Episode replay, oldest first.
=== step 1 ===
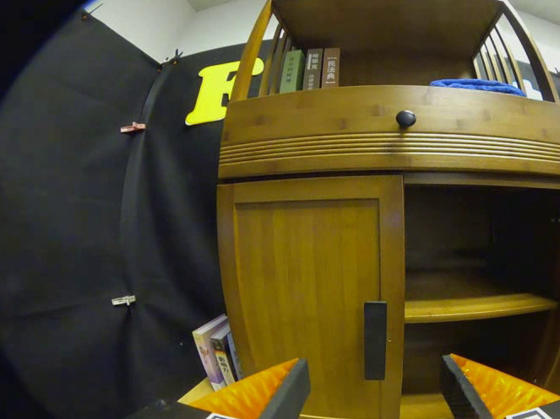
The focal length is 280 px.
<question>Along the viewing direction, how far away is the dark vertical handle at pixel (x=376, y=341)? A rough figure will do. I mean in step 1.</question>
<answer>30 cm</answer>
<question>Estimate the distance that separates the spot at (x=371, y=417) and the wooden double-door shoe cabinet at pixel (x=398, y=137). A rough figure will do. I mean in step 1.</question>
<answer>54 cm</answer>
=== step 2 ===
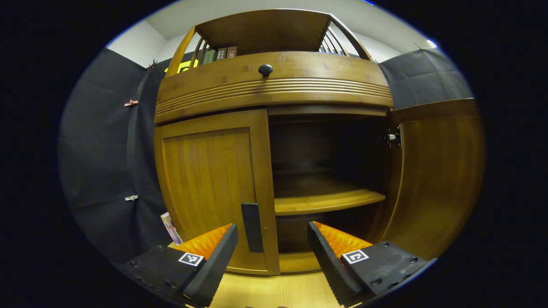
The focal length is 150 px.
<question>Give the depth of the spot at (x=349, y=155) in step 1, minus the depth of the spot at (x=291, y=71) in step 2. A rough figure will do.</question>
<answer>12 cm</answer>
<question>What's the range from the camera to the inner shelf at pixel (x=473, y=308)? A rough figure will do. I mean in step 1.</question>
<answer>30 cm</answer>
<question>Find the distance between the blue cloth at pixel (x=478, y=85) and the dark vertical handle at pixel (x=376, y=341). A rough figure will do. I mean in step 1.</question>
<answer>54 cm</answer>
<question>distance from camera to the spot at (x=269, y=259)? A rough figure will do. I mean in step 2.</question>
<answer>27 cm</answer>
